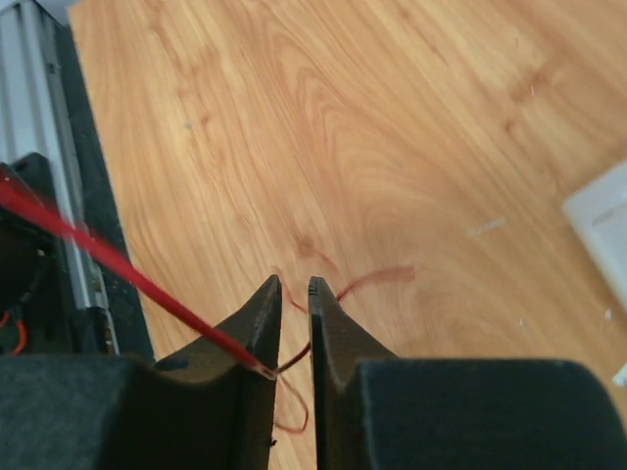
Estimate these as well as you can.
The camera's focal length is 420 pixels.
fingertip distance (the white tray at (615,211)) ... 0.14 meters
